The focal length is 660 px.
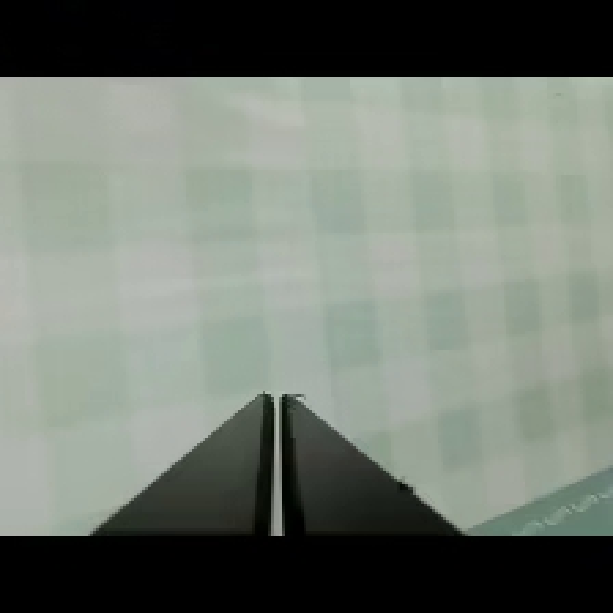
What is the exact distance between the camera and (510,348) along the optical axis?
46.0 centimetres

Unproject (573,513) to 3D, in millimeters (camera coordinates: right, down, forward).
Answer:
(214, 146, 488)

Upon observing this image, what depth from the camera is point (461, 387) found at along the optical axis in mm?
430

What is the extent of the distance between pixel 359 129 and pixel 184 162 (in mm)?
120

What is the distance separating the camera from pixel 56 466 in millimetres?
286

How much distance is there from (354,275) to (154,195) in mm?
128

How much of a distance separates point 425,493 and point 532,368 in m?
0.13

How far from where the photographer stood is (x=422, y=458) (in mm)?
407

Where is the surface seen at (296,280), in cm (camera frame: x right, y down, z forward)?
(0.6, -2.0, 36.2)

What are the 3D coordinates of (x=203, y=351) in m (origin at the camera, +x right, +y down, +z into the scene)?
(-0.041, 0.017, 0.328)

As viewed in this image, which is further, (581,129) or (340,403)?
(581,129)

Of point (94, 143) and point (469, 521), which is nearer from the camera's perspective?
point (94, 143)

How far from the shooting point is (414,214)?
1.361 feet

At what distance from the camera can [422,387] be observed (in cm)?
41.0

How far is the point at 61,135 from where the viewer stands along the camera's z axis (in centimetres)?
29.5

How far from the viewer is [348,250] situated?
38.4cm

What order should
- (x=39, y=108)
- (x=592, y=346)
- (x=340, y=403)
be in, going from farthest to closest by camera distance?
1. (x=592, y=346)
2. (x=340, y=403)
3. (x=39, y=108)

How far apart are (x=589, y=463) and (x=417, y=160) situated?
0.897 ft

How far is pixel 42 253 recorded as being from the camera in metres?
0.29

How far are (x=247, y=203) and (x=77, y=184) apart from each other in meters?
0.09

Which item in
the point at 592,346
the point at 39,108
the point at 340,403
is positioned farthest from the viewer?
the point at 592,346

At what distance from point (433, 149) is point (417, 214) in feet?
0.16

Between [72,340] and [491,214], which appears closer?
[72,340]
